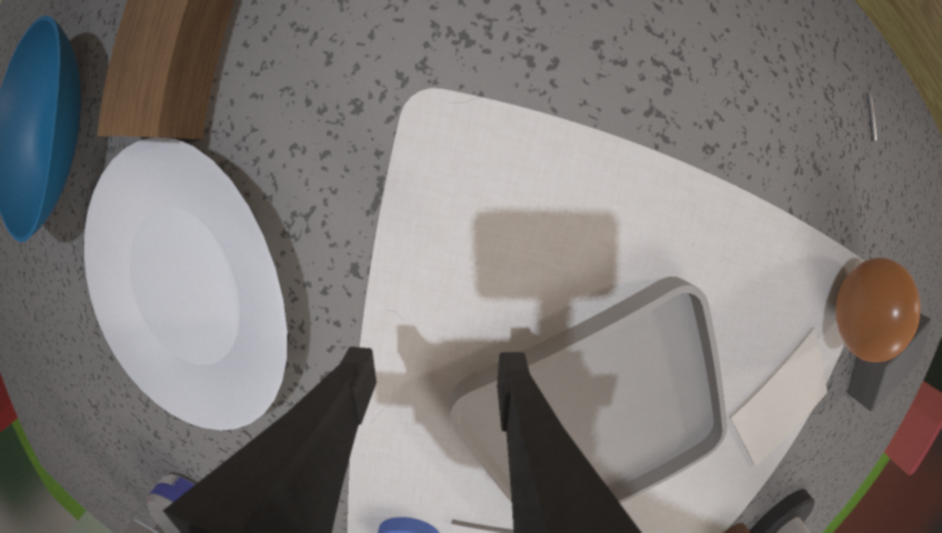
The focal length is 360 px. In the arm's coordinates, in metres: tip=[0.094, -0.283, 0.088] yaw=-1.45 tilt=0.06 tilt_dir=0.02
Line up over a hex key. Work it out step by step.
Hex key: pixel (481, 526)
Where the gripper would land: (443, 319)
Error right in the picture ≈ 0.022 m
Error up in the picture ≈ -0.148 m
Picture right, in the arm's axes = (cos(yaw), sin(yaw)) = (cos(-1.45), sin(-1.45)) = (0.121, -0.993)
Picture up, in the arm's axes = (-sin(yaw), cos(yaw)) = (0.993, 0.121)
Move = error right × picture right + error up × picture up = 0.022 × (0.121, -0.993) + (-0.148) × (0.993, 0.121) = (-0.144, -0.040) m
Goal = tip + move = (0.094, -0.283) + (-0.144, -0.040) = (-0.050, -0.323) m
Length of the move = √((-0.144)² + (-0.040)²) = 0.149 m
Already lined up (within 0.02 m)? 0.149 ≥ 0.02, so no
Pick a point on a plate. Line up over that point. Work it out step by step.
Plate: pixel (186, 285)
Where the gripper would land: (443, 319)
Error right in the picture ≈ -0.135 m
Error up in the picture ≈ 0.010 m
Picture right, in the arm's axes = (cos(yaw), sin(yaw)) = (cos(-1.45), sin(-1.45)) = (0.121, -0.993)
Picture up, in the arm's axes = (-sin(yaw), cos(yaw)) = (0.993, 0.121)
Move = error right × picture right + error up × picture up = -0.135 × (0.121, -0.993) + 0.010 × (0.993, 0.121) = (-0.006, 0.135) m
Goal = tip + move = (0.094, -0.283) + (-0.006, 0.135) = (0.088, -0.148) m
Length of the move = √((-0.006)² + 0.135²) = 0.135 m
Already lined up (within 0.02 m)? 0.135 ≥ 0.02, so no
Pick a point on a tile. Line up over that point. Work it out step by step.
Tile: pixel (782, 400)
Where the gripper would land: (443, 319)
Error right in the picture ≈ 0.228 m
Error up in the picture ≈ -0.066 m
Picture right, in the arm's axes = (cos(yaw), sin(yaw)) = (cos(-1.45), sin(-1.45)) = (0.121, -0.993)
Picture up, in the arm's axes = (-sin(yaw), cos(yaw)) = (0.993, 0.121)
Move = error right × picture right + error up × picture up = 0.228 × (0.121, -0.993) + (-0.066) × (0.993, 0.121) = (-0.038, -0.234) m
Goal = tip + move = (0.094, -0.283) + (-0.038, -0.234) = (0.056, -0.517) m
Length of the move = √((-0.038)² + (-0.234)²) = 0.237 m
Already lined up (within 0.02 m)? 0.237 ≥ 0.02, so no
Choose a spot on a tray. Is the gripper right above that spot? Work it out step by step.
Tray: pixel (618, 391)
Where the gripper would land: (443, 319)
Error right in the picture ≈ 0.086 m
Error up in the picture ≈ -0.038 m
Picture right, in the arm's axes = (cos(yaw), sin(yaw)) = (cos(-1.45), sin(-1.45)) = (0.121, -0.993)
Picture up, in the arm's axes = (-sin(yaw), cos(yaw)) = (0.993, 0.121)
Move = error right × picture right + error up × picture up = 0.086 × (0.121, -0.993) + (-0.038) × (0.993, 0.121) = (-0.027, -0.090) m
Goal = tip + move = (0.094, -0.283) + (-0.027, -0.090) = (0.067, -0.373) m
Length of the move = √((-0.027)² + (-0.090)²) = 0.094 m
Lined up (within 0.02 m)? 0.094 ≥ 0.02, so no
